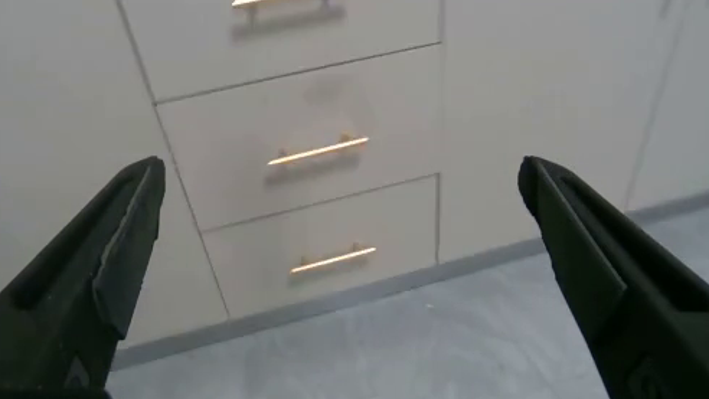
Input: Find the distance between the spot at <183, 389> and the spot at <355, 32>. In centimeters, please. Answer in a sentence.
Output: In the real scene, the spot at <183, 389> and the spot at <355, 32> are separated by 68.7 centimetres, point to point.
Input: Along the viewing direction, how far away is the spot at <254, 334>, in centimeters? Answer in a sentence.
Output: The distance between the lens and the spot at <254, 334> is 92.1 centimetres.
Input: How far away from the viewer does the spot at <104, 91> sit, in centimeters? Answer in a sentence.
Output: Along the camera's viewing axis, the spot at <104, 91> is 56.8 centimetres out.
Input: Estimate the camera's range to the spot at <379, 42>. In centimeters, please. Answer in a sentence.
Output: The camera sees the spot at <379, 42> at a depth of 65.3 centimetres.
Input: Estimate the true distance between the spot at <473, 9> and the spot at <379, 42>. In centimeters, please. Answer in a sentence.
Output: distance from the spot at <473, 9> to the spot at <379, 42> is roughly 14.3 centimetres
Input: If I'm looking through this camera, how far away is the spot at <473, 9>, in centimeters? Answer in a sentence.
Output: The distance between the lens and the spot at <473, 9> is 67.0 centimetres.
